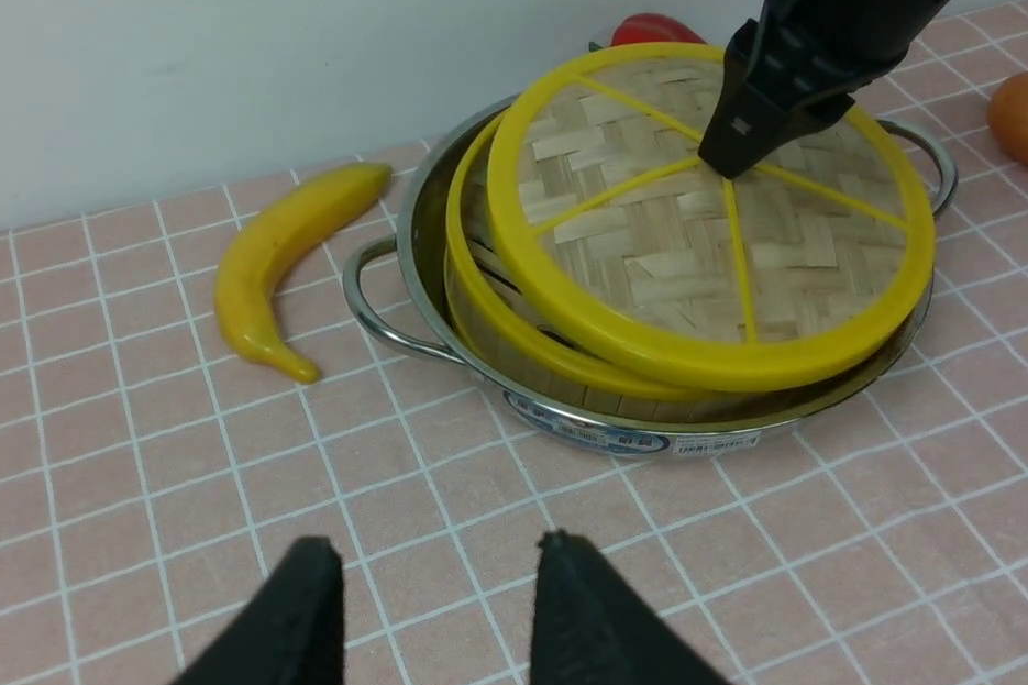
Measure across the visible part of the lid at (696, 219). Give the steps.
Actual span ≈ 22.1 cm
Edges: (495, 134), (910, 310)
Span in pixels = √((910 - 495)² + (310 - 134)²) = 451 px
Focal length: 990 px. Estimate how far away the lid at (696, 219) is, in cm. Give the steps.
Distance = focal length · actual span / span in pixels = 990 · 22.1 / 451 = 48.5 cm
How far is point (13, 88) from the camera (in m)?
0.594
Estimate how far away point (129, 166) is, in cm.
65.7
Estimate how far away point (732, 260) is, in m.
0.482
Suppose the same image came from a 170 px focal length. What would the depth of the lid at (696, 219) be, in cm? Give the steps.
Distance = focal length · actual span / span in pixels = 170 · 22.1 / 451 = 8.3 cm
